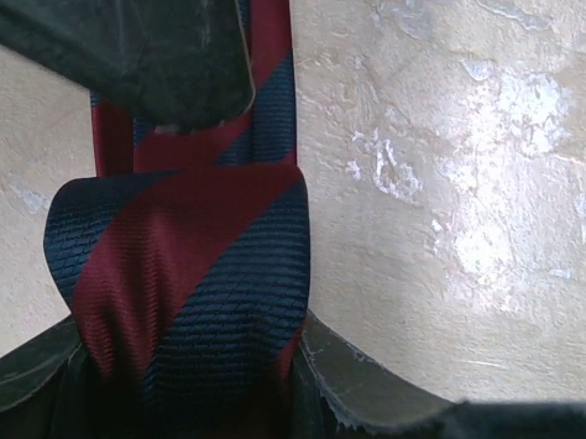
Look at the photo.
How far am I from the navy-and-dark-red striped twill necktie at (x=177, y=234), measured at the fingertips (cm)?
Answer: It measures 5.8 cm.
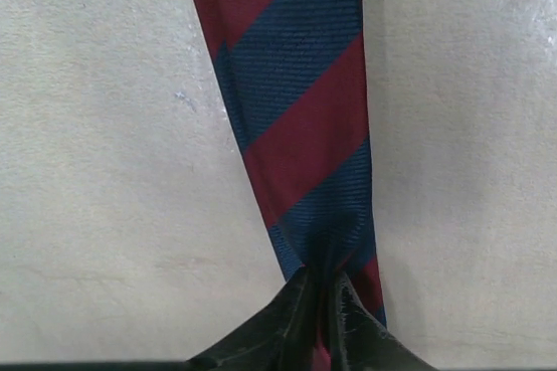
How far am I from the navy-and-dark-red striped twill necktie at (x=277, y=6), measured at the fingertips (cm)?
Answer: It measures 8.4 cm.
